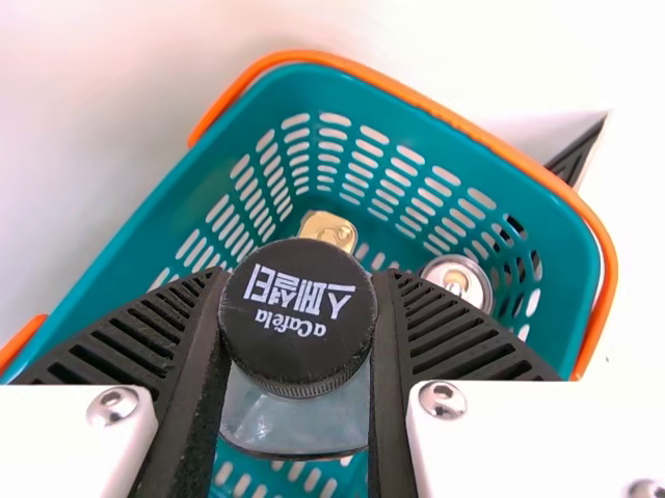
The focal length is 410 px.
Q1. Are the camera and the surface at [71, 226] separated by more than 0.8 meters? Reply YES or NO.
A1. NO

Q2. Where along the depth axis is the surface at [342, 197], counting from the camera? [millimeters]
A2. Around 435 millimeters

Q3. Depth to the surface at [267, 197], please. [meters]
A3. Around 0.37 meters

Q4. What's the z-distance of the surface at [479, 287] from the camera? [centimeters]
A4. Around 29 centimeters

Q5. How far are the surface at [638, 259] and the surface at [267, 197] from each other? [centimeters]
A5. Around 31 centimeters

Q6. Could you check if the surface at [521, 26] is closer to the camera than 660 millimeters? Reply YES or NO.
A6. YES

